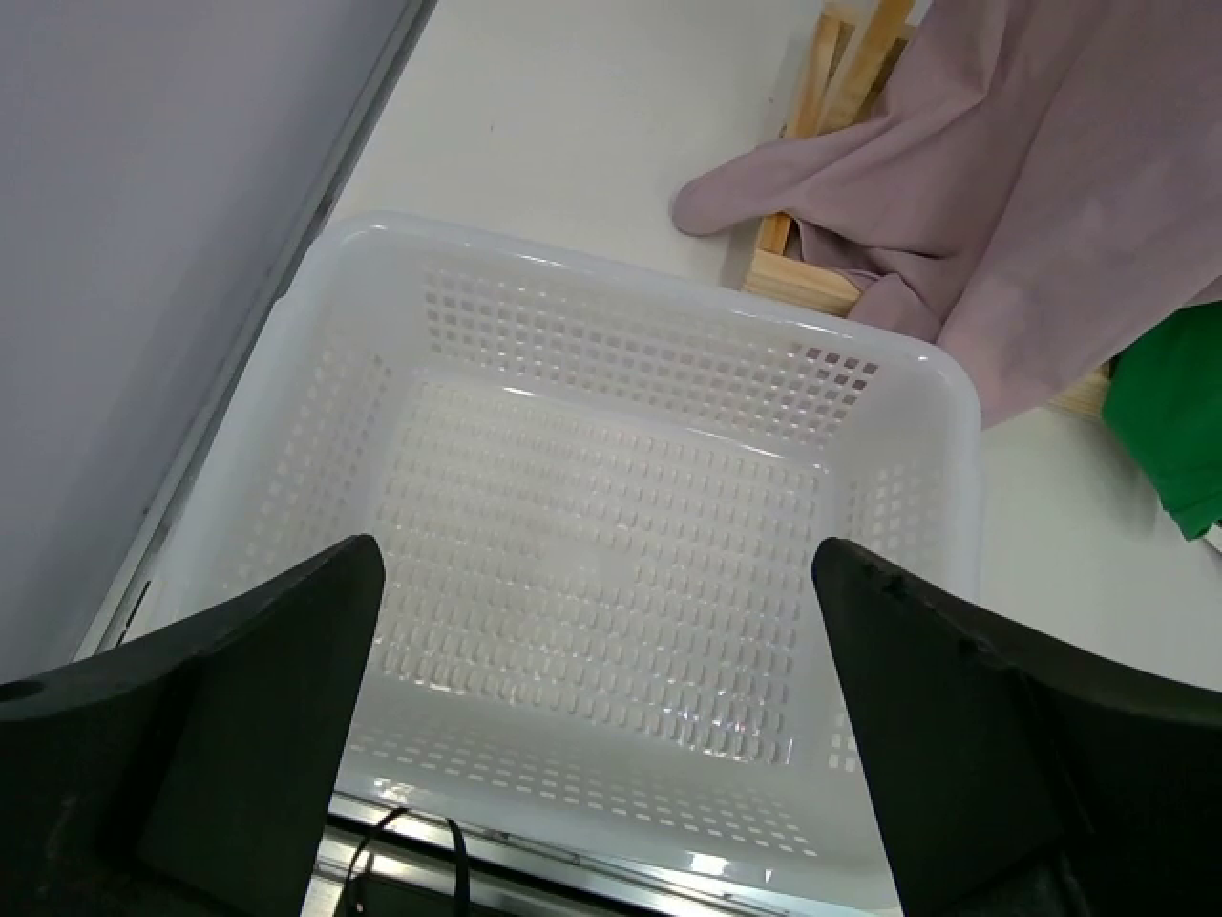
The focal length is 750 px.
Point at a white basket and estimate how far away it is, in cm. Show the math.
Pixel: (648, 289)
Opposite edges: (500, 835), (637, 273)
Size in the image = sqrt((637 - 500)**2 + (835 - 273)**2) = 578 px
Real size ~ 26.4 cm
Depth = focal length * real size / size in the image = 750 * 26.4 / 578 = 34.3 cm
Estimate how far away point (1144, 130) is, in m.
0.321
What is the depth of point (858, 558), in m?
0.133
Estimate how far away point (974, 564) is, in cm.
34.6
